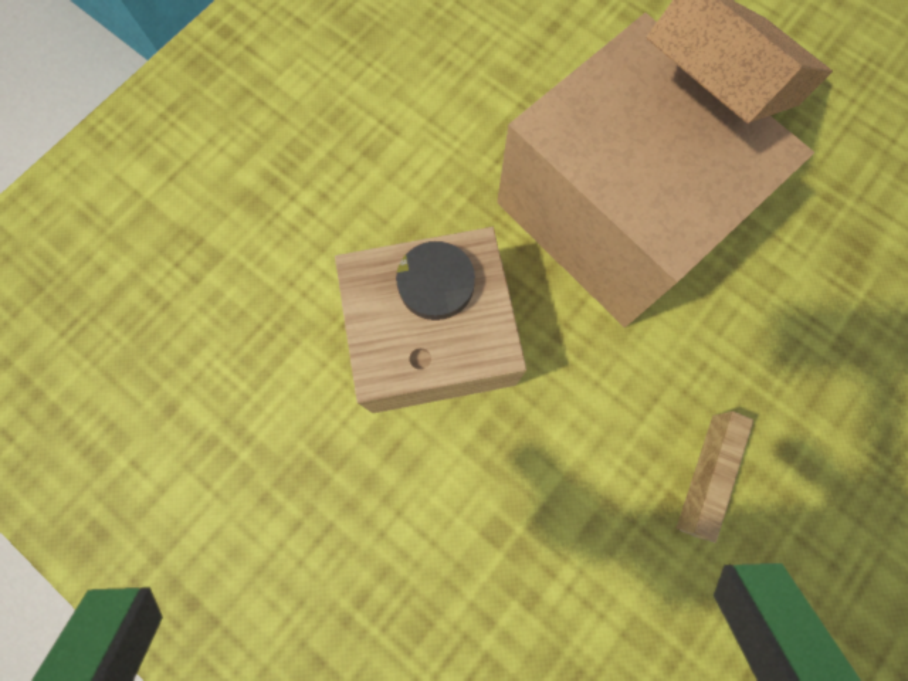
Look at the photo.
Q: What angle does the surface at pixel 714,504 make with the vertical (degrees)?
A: About 88 degrees.
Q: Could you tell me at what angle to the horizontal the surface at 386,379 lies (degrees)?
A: About 0 degrees.
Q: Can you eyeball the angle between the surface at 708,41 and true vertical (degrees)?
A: About 39 degrees.
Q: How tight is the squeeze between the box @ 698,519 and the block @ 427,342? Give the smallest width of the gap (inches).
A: About 4 inches.
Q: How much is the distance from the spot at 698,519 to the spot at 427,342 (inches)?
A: About 5 inches.
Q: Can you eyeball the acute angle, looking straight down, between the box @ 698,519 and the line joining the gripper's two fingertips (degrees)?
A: About 65 degrees.
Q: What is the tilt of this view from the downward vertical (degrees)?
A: About 14 degrees.
